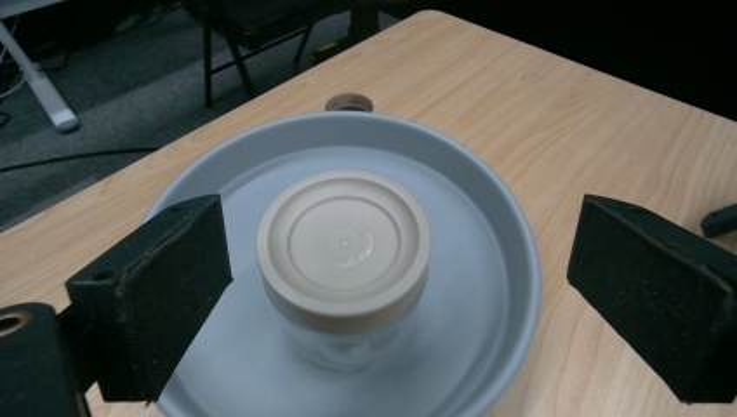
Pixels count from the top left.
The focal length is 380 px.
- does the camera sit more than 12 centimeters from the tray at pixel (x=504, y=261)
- yes
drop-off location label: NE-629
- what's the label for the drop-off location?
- NE-629
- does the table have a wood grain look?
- yes, it has a light wood grain.
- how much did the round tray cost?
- i can't tell its price from the photo.
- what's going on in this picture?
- a container with a beige lid sits in a round grey tray on a wooden table, with two dark gripper fingers on either side.
